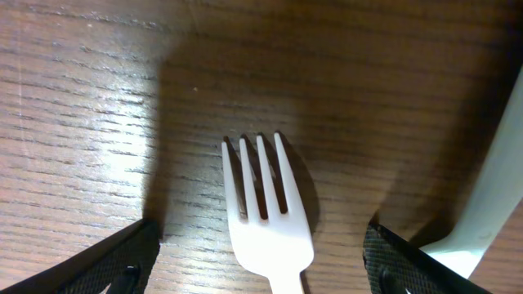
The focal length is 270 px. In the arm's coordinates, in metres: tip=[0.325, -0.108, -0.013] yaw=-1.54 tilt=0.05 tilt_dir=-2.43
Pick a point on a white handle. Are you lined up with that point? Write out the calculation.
White handle: pixel (458, 251)
Where the gripper would land: (258, 243)
Offset right in the picture ≈ 0.063 m
Offset up in the picture ≈ 0.006 m (as if seen from straight overhead; perspective puts the point's pixel below the landing spot)
Picture right, in the arm's axes = (cos(yaw), sin(yaw)) = (cos(-1.54), sin(-1.54)) = (0.031, -1.000)
Picture up, in the arm's axes = (-sin(yaw), cos(yaw)) = (1.000, 0.031)
Move = offset right · picture right + offset up · picture up = 0.063 · (0.031, -1.000) + 0.006 · (1.000, 0.031) = (0.008, -0.063) m
Goal = tip + move = (0.325, -0.108) + (0.008, -0.063) = (0.333, -0.171) m
Distance to move = √(0.008² + (-0.063)²) = 0.064 m
Lined up (within 0.02 m)? 0.064 ≥ 0.02, so no
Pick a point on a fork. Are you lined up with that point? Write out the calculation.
Fork: pixel (271, 241)
Where the gripper would land: (258, 243)
Offset right in the picture ≈ 0.003 m
Offset up in the picture ≈ 0.011 m
Picture right, in the arm's axes = (cos(yaw), sin(yaw)) = (cos(-1.54), sin(-1.54)) = (0.031, -1.000)
Picture up, in the arm's axes = (-sin(yaw), cos(yaw)) = (1.000, 0.031)
Move = offset right · picture right + offset up · picture up = 0.003 · (0.031, -1.000) + 0.011 · (1.000, 0.031) = (0.011, -0.003) m
Goal = tip + move = (0.325, -0.108) + (0.011, -0.003) = (0.336, -0.111) m
Distance to move = √(0.011² + (-0.003)²) = 0.011 m
Lined up (within 0.02 m)? 0.011 < 0.02, so yes
